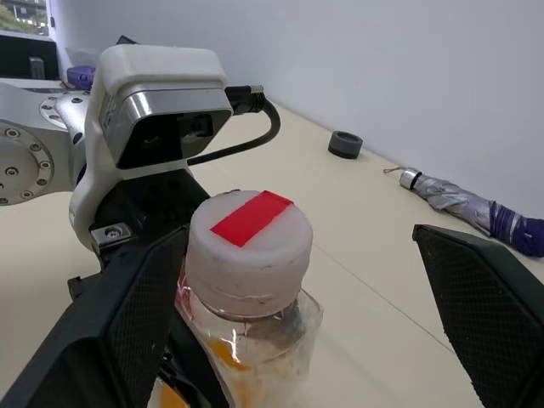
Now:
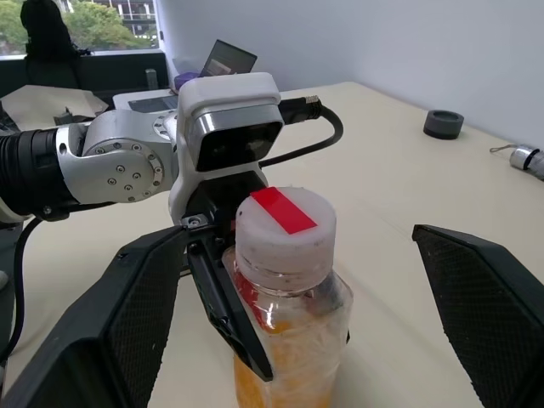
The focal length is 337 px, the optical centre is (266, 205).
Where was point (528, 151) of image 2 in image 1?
[413, 173]
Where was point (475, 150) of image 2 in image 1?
[372, 170]
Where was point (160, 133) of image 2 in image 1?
[49, 117]
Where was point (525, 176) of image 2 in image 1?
[412, 195]
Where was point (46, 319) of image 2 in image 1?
out of view
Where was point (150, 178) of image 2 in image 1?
[33, 174]
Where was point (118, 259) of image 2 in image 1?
on the gripper
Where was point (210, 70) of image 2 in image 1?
hidden
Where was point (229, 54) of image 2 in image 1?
hidden
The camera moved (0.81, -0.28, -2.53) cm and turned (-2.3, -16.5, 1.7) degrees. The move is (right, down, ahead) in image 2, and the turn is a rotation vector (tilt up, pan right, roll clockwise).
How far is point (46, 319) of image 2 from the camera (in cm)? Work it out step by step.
Same point in image 1: out of view, so can't triangulate
Estimated depth ≈ 28.0 cm
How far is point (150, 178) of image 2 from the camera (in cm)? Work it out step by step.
Same point in image 1: (33, 174)
Lens distortion: small
With the camera's turn undone = (33, 174) rotated by (2.3, 16.5, -1.7) degrees = (154, 170)
Parallax in y = 170 − 178 = -8 px, too small to triangulate
Estimated depth ≈ 24.0 cm
